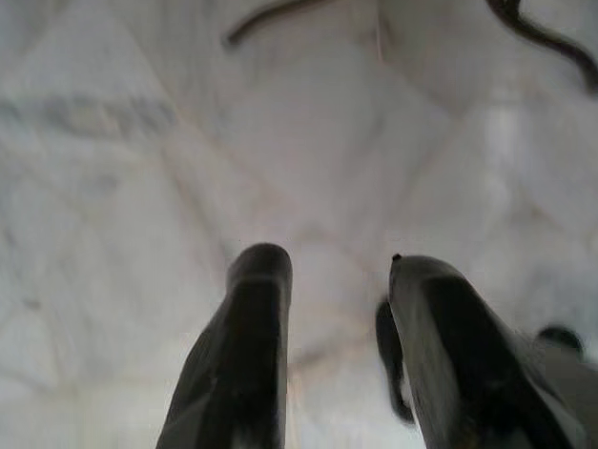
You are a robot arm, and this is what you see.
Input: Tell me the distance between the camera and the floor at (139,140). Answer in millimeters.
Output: 722
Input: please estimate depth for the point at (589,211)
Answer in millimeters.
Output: 613
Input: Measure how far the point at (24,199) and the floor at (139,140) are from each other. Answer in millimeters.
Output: 281
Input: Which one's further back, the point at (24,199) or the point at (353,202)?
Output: point at (24,199)
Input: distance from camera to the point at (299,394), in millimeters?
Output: 628
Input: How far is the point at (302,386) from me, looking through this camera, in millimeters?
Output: 629
